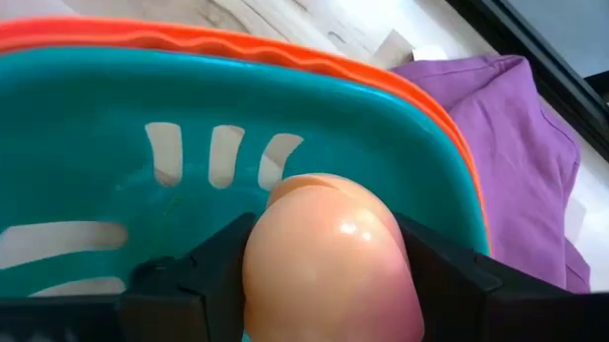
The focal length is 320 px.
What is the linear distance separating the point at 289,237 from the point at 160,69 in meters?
0.063

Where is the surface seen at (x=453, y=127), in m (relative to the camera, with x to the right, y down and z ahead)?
(0.054, -0.016, 0.117)

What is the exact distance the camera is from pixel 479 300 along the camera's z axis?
0.062 meters

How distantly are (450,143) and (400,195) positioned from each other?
0.030 metres

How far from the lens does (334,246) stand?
0.249 ft

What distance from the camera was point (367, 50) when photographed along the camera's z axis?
0.722 feet

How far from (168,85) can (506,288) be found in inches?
4.10

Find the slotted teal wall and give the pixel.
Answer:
[182, 153]

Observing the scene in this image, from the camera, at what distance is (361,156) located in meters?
0.137

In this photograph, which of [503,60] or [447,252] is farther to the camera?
[503,60]

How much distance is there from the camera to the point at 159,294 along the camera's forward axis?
0.184 feet

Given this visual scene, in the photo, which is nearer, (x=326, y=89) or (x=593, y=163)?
(x=326, y=89)

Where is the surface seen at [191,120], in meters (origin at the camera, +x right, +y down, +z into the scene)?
(-0.045, -0.020, 0.127)

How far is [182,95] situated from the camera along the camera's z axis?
109 millimetres

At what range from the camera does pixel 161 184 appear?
0.158 meters

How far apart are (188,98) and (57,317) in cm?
8.9

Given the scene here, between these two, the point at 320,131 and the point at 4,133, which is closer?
the point at 4,133

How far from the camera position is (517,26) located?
247 mm
